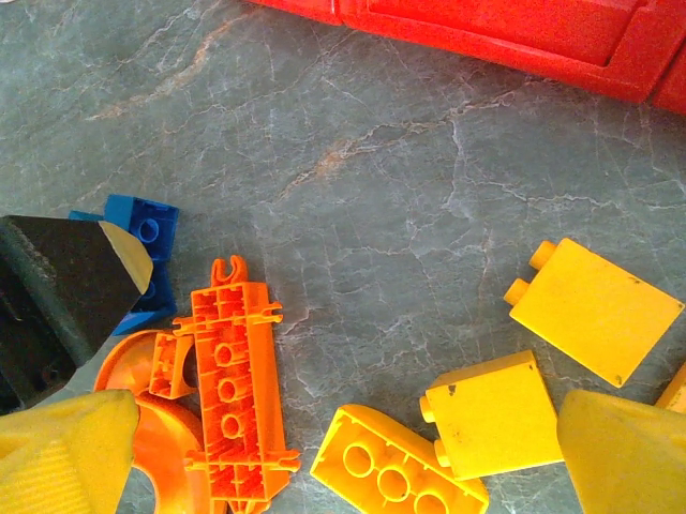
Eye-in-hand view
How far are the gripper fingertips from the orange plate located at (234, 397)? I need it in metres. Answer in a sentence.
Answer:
Right now, the orange plate located at (234, 397) is 0.112 m from the gripper tips.
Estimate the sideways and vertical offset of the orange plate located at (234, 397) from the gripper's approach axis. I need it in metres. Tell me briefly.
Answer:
Shift 0.051 m to the left and 0.068 m down.
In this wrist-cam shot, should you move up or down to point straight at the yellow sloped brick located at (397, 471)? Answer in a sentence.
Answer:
In the wrist camera image, pointing straight at the yellow sloped brick located at (397, 471) requires the gripper to move down.
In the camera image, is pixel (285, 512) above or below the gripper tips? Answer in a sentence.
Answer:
In the camera image, pixel (285, 512) is below the gripper tips.
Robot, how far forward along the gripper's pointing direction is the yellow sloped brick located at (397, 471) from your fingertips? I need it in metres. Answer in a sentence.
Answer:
Looking down the gripper's axis, the fingertips are behind the yellow sloped brick located at (397, 471) by 0.043 m.
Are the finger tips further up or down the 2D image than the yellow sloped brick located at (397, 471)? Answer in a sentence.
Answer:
In the 2D image, the finger tips appear further up.
